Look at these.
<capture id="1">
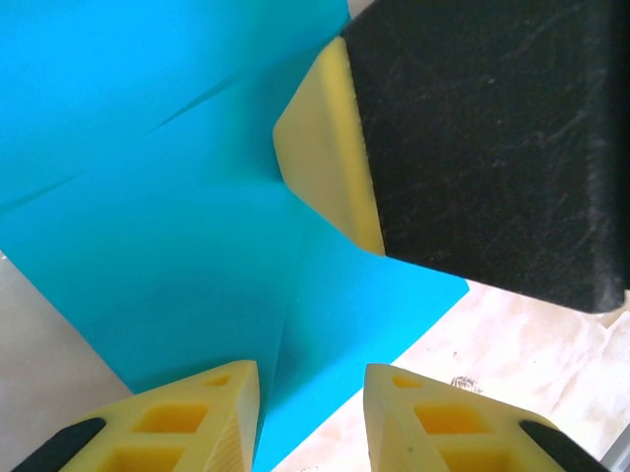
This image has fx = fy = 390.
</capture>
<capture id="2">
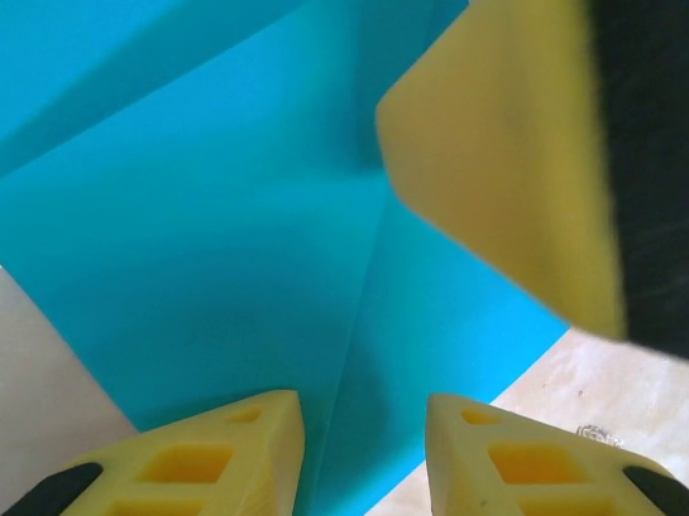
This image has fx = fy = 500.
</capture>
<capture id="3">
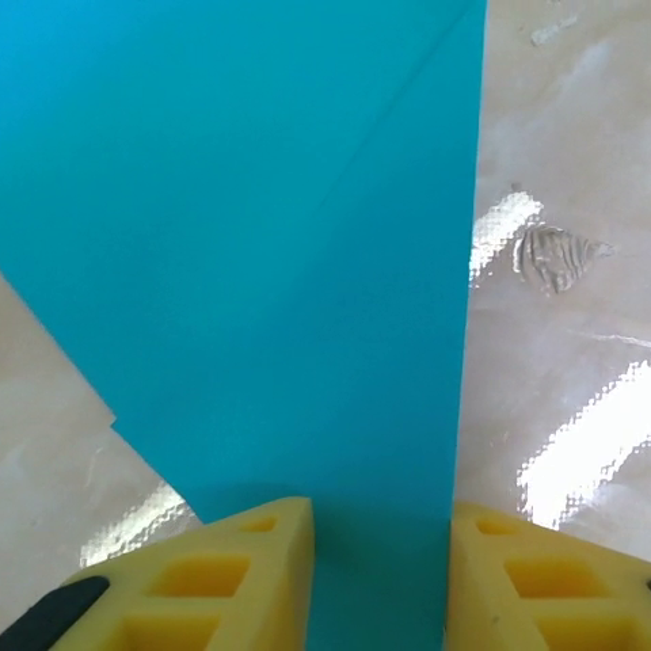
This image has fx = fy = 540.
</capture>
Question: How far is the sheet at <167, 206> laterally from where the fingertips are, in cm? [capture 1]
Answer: left 3.2 cm

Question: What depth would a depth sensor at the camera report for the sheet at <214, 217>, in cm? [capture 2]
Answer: approx. 8.4 cm

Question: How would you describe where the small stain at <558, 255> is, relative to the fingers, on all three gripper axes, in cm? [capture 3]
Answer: right 3.6 cm / up 3.9 cm / forward 3.3 cm

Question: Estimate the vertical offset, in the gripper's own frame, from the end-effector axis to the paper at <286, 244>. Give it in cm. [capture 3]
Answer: up 4.1 cm

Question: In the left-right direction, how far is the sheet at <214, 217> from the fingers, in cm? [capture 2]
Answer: left 2.5 cm

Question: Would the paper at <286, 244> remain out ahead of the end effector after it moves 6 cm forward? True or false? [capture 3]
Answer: false

